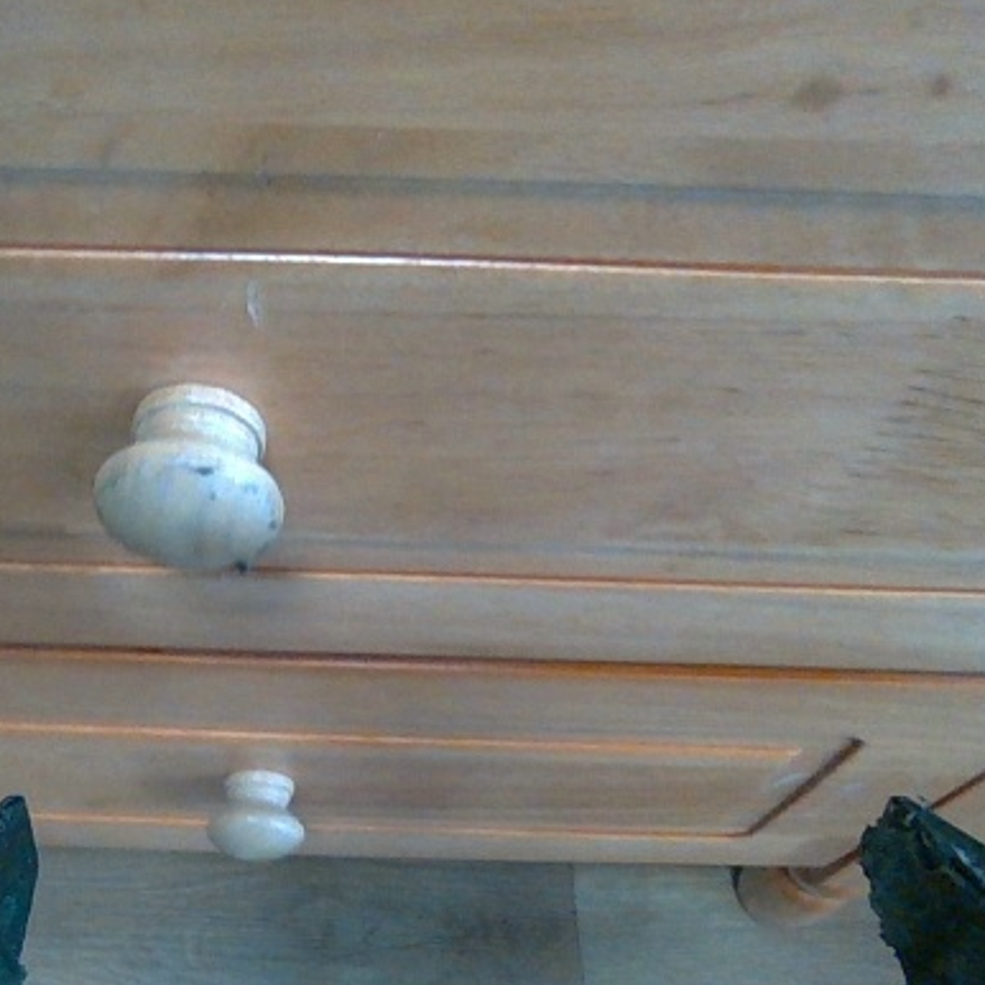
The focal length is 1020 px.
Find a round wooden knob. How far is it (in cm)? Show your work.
Pixel: (187, 498)
Opposite edges: (188, 386), (188, 567)
Span in pixels = 567 - 386 = 181 px
True span ≈ 2.4 cm
Distance = focal length × true span / span in pixels = 1020 × 2.4 / 181 = 13.5 cm
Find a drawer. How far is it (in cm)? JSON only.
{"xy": [414, 759], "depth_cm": 25.3}
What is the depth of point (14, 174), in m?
0.111
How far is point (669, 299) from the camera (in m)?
0.122
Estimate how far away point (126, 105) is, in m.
0.103
